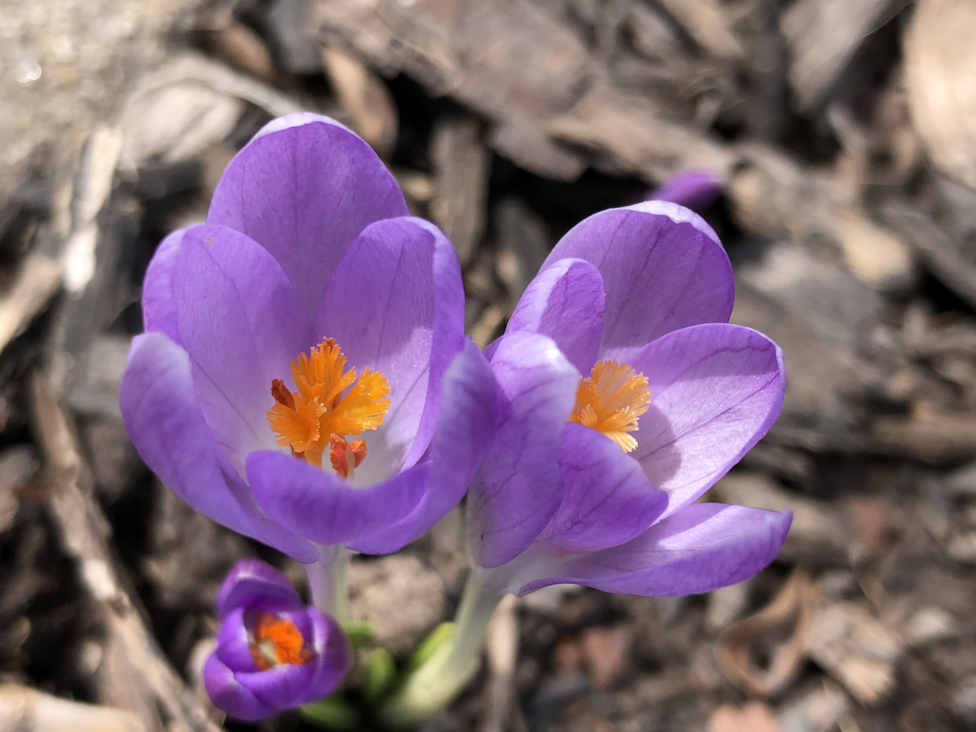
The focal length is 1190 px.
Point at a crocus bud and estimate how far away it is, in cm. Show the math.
Location: (271, 647)
Edge pixels: (246, 559), (289, 708)
Apparent size = sqrt((289 - 246)**2 + (708 - 559)**2) = 155 px
Real size ~ 1.8 cm
Depth = focal length * real size / apparent size = 1190 * 1.8 / 155 = 13.8 cm
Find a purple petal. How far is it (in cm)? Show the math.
Location: (683, 552)
Edge pixels: (521, 590), (789, 529)
Apparent size = sqrt((789 - 521)**2 + (590 - 529)**2) = 275 px
Real size ~ 2.8 cm
Depth = focal length * real size / apparent size = 1190 * 2.8 / 275 = 12.1 cm
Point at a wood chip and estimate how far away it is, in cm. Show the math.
Location: (460, 183)
Edge pixels: (456, 116), (464, 264)
Apparent size = sqrt((464 - 456)**2 + (264 - 116)**2) = 148 px
Real size ~ 2.5 cm
Depth = focal length * real size / apparent size = 1190 * 2.5 / 148 = 20.1 cm
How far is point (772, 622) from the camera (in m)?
0.201
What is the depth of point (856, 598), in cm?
20.6
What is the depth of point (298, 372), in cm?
13.5
